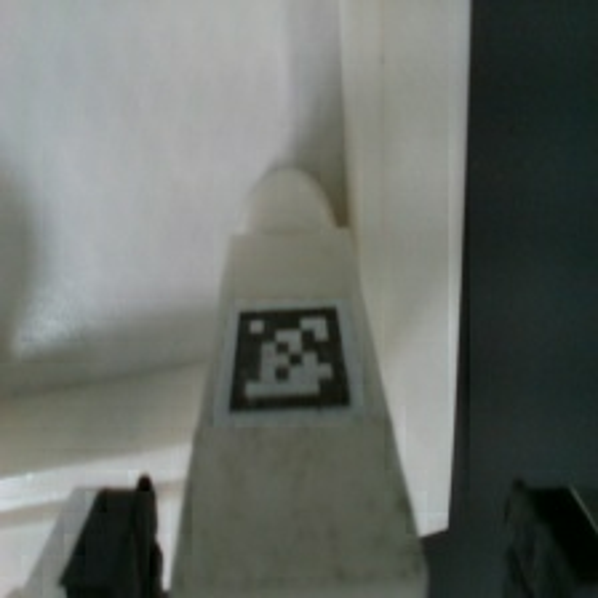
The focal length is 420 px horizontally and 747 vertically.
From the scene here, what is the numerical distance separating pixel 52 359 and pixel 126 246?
37 millimetres

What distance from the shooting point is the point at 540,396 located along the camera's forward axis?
156 millimetres

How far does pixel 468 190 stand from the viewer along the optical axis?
13.6cm

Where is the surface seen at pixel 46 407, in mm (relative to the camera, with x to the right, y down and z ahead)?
(-86, 21, 142)

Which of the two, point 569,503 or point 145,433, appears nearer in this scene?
point 569,503

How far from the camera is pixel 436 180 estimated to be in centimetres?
10.5

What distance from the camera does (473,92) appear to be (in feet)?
0.42

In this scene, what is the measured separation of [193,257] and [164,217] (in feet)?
0.04

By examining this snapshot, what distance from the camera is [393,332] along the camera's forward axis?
4.54 inches

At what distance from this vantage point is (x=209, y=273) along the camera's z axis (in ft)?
0.46

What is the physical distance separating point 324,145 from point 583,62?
8.0cm

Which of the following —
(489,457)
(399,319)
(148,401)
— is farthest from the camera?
(489,457)

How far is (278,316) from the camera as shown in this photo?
0.283ft

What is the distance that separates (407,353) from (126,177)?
3.51 inches

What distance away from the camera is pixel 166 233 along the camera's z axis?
135 mm

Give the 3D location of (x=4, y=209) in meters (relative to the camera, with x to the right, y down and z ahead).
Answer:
(-0.093, -0.015, 0.131)

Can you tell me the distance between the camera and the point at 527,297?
5.75 inches

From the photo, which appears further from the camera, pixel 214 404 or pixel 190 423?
pixel 190 423

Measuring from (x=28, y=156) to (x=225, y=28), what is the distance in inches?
2.53

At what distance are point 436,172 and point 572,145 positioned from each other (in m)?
0.06

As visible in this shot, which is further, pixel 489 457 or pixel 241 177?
pixel 489 457

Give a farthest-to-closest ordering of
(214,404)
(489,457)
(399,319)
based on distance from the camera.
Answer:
1. (489,457)
2. (399,319)
3. (214,404)

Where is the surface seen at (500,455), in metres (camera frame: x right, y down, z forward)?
(0.075, 0.035, 0.162)
